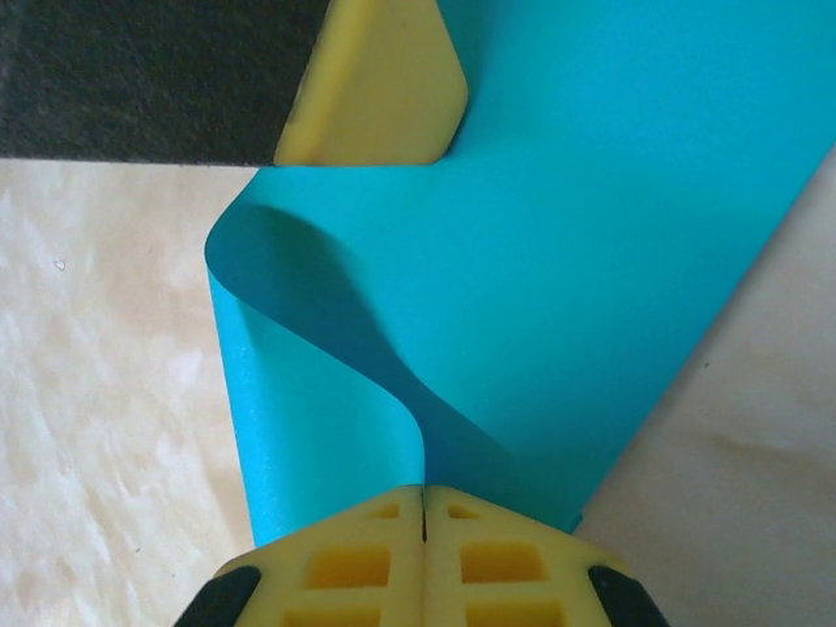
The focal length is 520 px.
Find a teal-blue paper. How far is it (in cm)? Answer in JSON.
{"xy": [515, 293], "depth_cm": 9.1}
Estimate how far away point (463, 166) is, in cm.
9.5
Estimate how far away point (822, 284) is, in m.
0.071
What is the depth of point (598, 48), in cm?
8.3
